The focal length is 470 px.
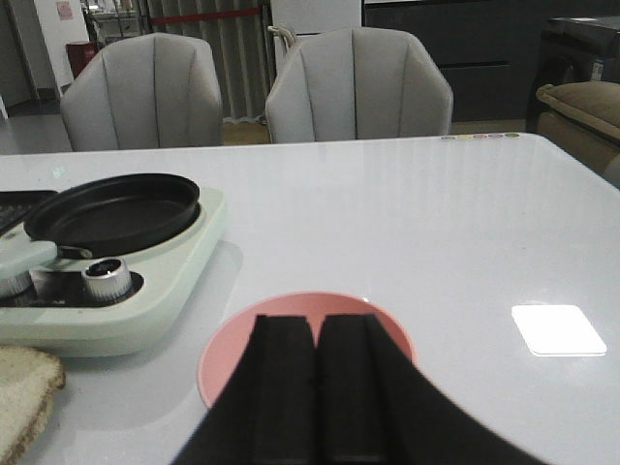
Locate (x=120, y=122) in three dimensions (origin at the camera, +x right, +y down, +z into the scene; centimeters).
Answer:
(-60.1, -31.1, 148.4)

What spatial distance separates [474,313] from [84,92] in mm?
1374

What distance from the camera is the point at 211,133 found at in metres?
1.371

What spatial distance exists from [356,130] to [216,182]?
2.340 ft

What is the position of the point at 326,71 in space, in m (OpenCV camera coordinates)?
(0.036, -0.416, 1.307)

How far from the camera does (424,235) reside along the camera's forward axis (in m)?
0.536

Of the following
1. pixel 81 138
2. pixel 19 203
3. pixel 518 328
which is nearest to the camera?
pixel 518 328

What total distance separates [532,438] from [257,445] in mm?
280

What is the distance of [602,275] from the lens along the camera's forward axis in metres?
0.446

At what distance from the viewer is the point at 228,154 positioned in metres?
0.869

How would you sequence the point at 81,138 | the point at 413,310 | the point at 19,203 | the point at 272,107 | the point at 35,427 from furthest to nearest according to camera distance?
the point at 81,138
the point at 272,107
the point at 19,203
the point at 413,310
the point at 35,427

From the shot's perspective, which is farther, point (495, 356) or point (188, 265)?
point (188, 265)

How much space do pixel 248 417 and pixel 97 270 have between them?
31.7cm

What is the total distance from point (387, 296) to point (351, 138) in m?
0.978

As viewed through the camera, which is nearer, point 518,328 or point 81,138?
point 518,328

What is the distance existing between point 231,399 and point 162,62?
152.7cm

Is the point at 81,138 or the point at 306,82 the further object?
the point at 81,138

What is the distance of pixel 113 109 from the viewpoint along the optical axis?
1.471m

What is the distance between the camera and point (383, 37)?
4.317 ft

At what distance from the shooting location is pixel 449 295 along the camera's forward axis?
1.408ft

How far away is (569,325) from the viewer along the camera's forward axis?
0.385 meters

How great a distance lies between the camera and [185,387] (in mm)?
350

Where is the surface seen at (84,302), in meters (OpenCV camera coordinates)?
(-0.169, 0.059, 0.353)
